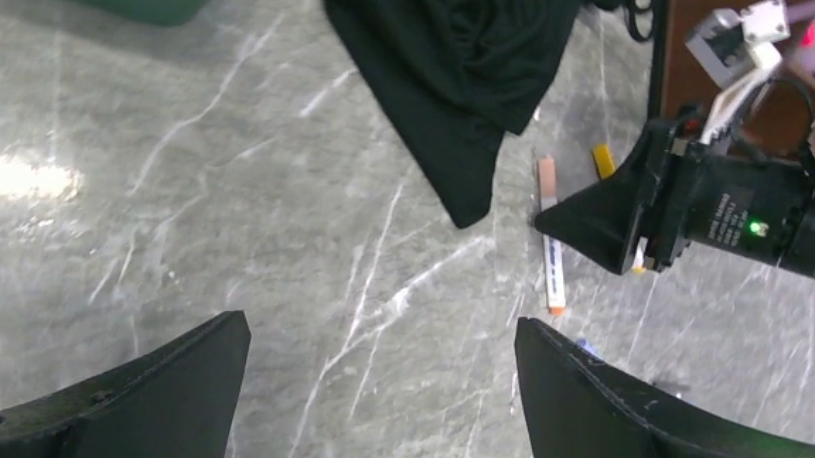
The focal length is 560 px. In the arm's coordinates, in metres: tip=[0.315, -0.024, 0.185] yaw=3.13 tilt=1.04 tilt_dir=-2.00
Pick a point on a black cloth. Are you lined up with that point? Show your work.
Black cloth: pixel (453, 10)
Going straight down, the gripper lands at: (204, 299)
Gap right in the picture ≈ 0.135 m
Gap up in the picture ≈ 0.178 m
Picture right, in the arm's axes = (cos(yaw), sin(yaw)) = (cos(3.13), sin(3.13)) = (-1.000, 0.012)
Picture up, in the arm's axes = (-sin(yaw), cos(yaw)) = (-0.012, -1.000)
Move = gap right * picture right + gap up * picture up = 0.135 * (-1.000, 0.012) + 0.178 * (-0.012, -1.000) = (-0.137, -0.176) m
Target = tip + move = (0.315, -0.024) + (-0.137, -0.176) = (0.178, -0.200) m
Distance to move = sqrt((-0.137)^2 + (-0.176)^2) = 0.223 m
Lined up (within 0.02 m)? 0.223 >= 0.02, so no
